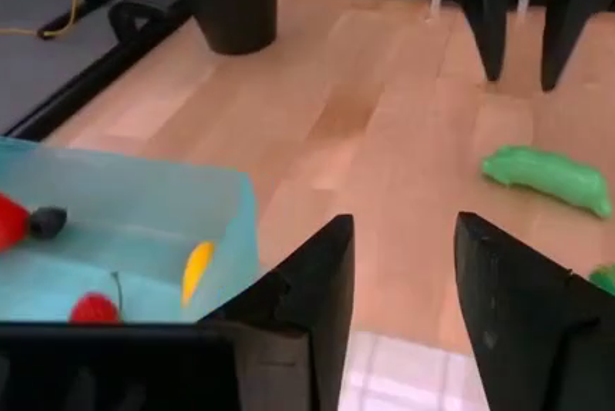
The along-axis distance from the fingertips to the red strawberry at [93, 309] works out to 11.5 cm.
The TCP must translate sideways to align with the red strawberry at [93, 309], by 15.8 cm left.
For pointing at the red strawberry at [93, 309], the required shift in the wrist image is down.
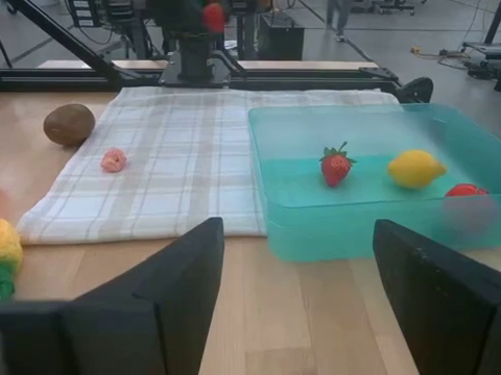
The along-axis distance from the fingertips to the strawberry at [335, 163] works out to 26.5 cm.
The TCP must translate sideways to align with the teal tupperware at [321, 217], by 3.4 cm right.
